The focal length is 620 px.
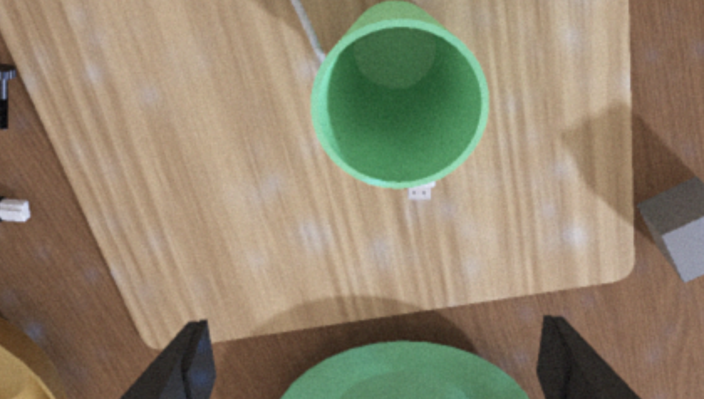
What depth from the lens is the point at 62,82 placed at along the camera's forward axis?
366 millimetres

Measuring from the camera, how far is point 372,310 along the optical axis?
43.3 cm

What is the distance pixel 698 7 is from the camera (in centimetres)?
33.2

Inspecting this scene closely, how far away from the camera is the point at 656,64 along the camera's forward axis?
0.348 m

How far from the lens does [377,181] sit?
0.273m
